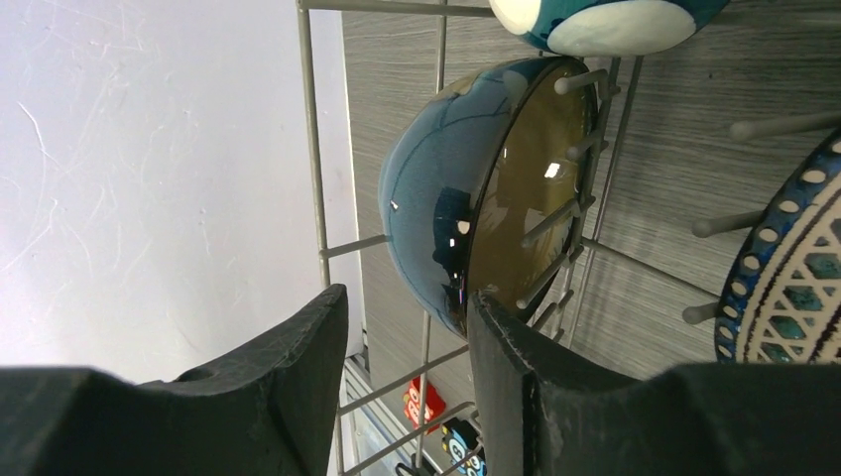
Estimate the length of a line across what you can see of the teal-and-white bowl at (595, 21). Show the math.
Actual size ≈ 5.9 cm
Opposite edges: (505, 28), (702, 28)
Apparent size = 702 - 505 = 197 px
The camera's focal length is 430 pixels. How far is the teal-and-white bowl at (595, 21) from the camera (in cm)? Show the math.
Depth = focal length × actual size / apparent size = 430 × 5.9 / 197 = 12.9 cm
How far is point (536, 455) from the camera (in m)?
0.064
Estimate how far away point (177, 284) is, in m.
0.535
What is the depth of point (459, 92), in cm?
14.8
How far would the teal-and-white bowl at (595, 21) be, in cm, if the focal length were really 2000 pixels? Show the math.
Depth = focal length × actual size / apparent size = 2000 × 5.9 / 197 = 59.9 cm
